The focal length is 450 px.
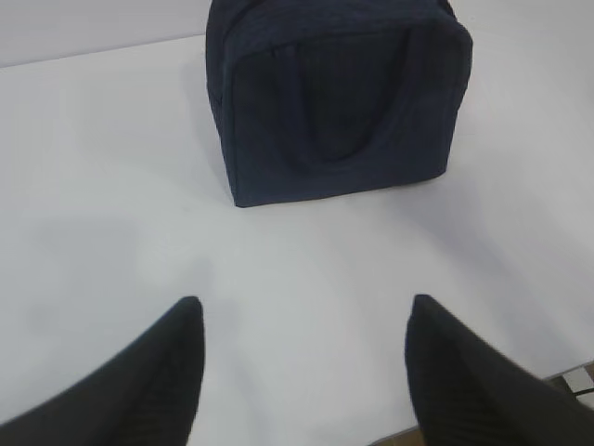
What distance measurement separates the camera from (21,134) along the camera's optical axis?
0.423 meters

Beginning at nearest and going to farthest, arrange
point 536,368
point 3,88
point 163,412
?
point 163,412, point 536,368, point 3,88

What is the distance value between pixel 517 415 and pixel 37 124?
0.471m

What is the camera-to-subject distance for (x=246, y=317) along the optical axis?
0.331 meters

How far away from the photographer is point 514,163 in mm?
447

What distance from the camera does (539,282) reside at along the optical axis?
0.368 metres

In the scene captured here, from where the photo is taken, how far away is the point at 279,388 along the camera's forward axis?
0.990ft

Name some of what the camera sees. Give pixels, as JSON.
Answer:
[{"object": "lunch bag", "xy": [339, 98]}]

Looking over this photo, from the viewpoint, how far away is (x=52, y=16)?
0.462 metres

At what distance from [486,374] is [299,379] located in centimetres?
24.3

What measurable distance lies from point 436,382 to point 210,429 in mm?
226

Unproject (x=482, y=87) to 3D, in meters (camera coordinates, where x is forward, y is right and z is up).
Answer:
(0.513, 0.204, 0.136)

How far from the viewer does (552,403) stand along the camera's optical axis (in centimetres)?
7.2

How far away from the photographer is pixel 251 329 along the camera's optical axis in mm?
326

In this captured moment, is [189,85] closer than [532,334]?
No

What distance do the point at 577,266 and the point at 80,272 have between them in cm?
39.7

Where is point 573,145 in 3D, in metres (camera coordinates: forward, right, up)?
(0.468, 0.279, 0.065)

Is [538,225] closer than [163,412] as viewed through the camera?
No
